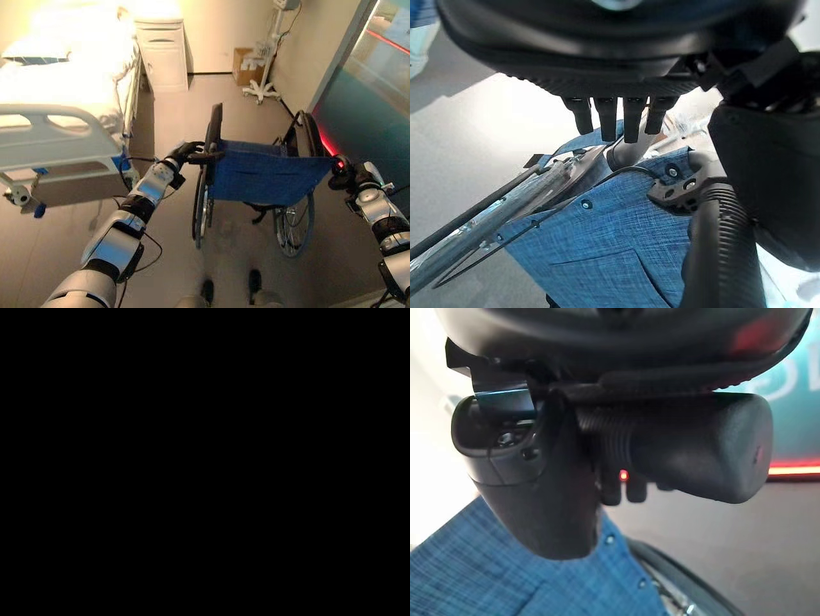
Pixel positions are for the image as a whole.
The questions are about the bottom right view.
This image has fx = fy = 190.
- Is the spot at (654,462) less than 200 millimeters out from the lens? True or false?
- true
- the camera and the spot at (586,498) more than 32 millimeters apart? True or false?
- true
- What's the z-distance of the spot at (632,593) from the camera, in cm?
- 22 centimeters or so.
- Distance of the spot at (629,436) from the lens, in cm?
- Its depth is about 7 centimeters.
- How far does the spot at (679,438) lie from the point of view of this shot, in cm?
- About 6 centimeters.
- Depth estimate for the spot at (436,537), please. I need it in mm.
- Estimated at 93 millimeters.
